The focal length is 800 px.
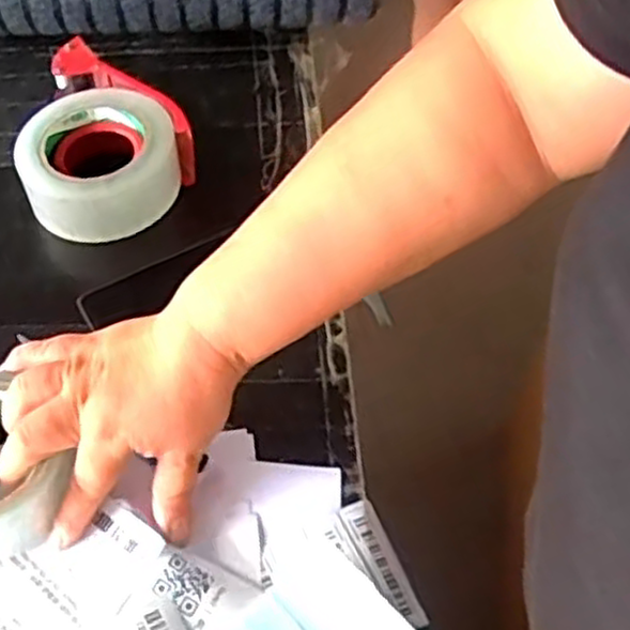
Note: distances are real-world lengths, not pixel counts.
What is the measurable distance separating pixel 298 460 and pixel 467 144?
207mm

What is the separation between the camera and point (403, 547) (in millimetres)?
1366

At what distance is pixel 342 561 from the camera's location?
0.447m

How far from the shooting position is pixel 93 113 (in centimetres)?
60.4

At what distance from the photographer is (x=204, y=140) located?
665mm

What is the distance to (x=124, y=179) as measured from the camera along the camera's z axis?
21.88 inches

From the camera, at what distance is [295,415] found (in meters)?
0.506

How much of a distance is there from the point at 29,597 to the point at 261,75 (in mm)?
473

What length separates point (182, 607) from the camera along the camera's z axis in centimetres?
41.6

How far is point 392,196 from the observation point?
40.1 cm

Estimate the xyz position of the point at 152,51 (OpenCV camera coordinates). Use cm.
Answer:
(-15.3, -24.4, 72.5)

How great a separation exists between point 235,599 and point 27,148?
35.3 cm

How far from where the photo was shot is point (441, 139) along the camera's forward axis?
15.51 inches

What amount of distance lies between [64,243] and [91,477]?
235 mm

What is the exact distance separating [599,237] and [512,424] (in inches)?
48.89

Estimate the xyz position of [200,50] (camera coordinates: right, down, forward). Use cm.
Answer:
(-10.8, -24.3, 72.6)

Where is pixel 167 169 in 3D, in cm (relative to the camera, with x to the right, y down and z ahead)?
(-11.0, -10.6, 57.4)
